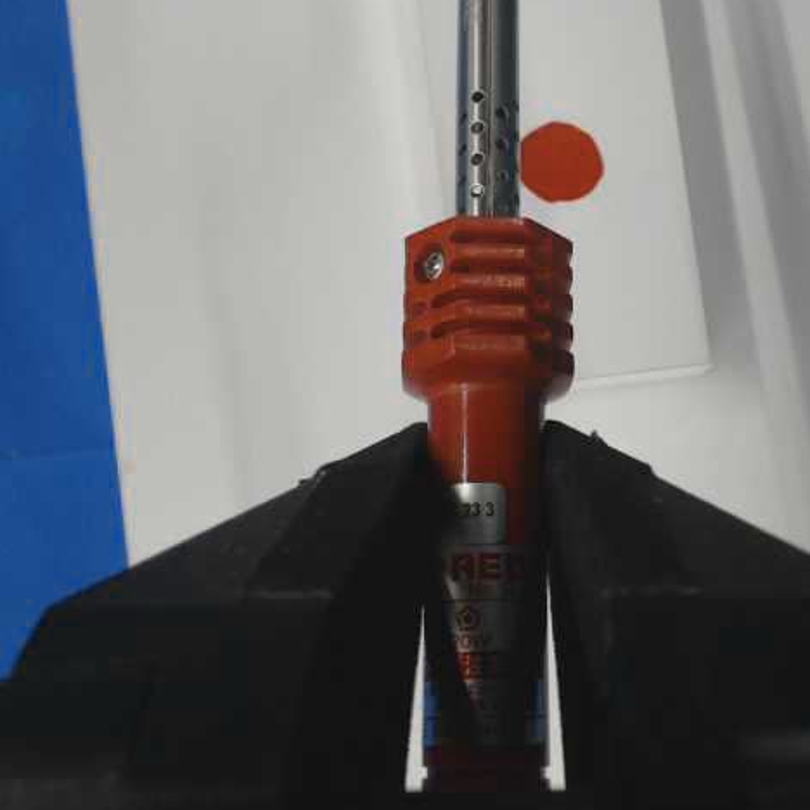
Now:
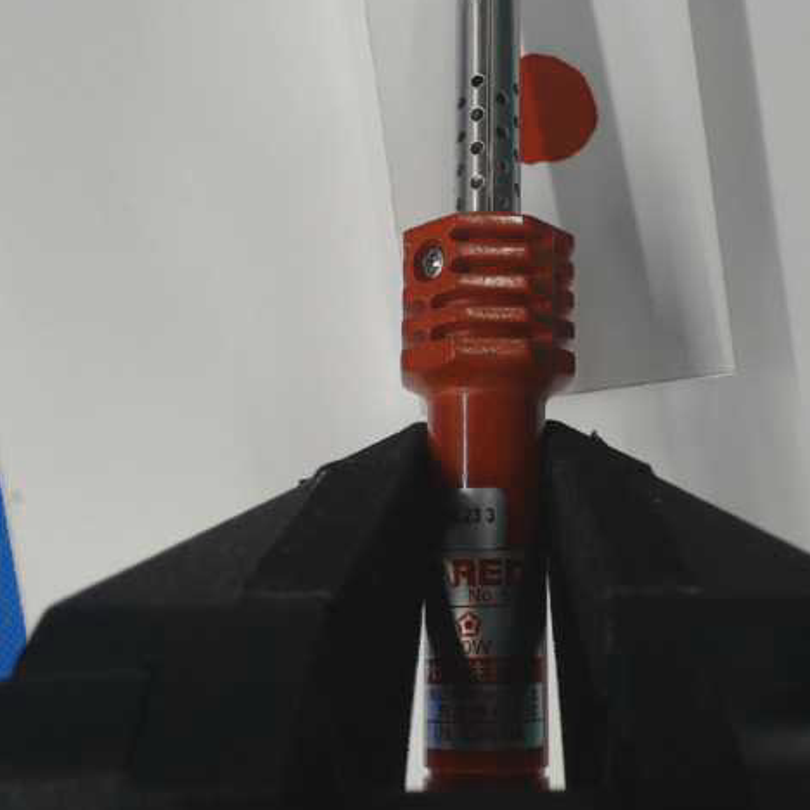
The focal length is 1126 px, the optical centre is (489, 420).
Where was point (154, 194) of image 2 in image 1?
[252, 231]
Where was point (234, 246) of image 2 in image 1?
[314, 272]
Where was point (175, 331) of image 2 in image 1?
[264, 338]
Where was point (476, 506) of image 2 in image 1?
moved
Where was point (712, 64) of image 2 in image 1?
[691, 141]
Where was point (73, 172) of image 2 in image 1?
[189, 213]
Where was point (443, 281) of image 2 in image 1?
moved
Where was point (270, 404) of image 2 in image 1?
[338, 396]
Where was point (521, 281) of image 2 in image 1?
moved
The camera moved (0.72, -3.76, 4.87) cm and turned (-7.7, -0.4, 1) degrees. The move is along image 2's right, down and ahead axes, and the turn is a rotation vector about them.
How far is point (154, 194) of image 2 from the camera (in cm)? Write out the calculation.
Same point in image 1: (252, 231)
Lens distortion: small
With the camera's turn undone = (252, 231) rotated by (7.7, 0.4, -1) degrees = (248, 76)
Disparity in y = 76 - 194 = -118 px
Pixels from centre = 76 - 420 = -344 px
Depth = (focal length * move down - pixels from centre * move ahead) / disparity = (1126 * (-3.76) - (-344) * 4.87) / (-118) = (-4233.76 - (-1675.28)) / (-118) = -2558.48 / (-118) = 21.7 cm
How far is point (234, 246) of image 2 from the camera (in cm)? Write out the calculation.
Same point in image 1: (314, 272)
Lens distortion: small
With the camera's turn undone = (314, 272) rotated by (7.7, 0.4, -1) degrees = (313, 118)
Disparity in y = 118 - 246 = -128 px
Pixels from centre = 118 - 420 = -302 px
Depth = (focal length * move down - pixels from centre * move ahead) / disparity = (1126 * (-3.76) - (-302) * 4.87) / (-128) = (-4233.76 - (-1470.74)) / (-128) = -2763.02 / (-128) = 21.6 cm
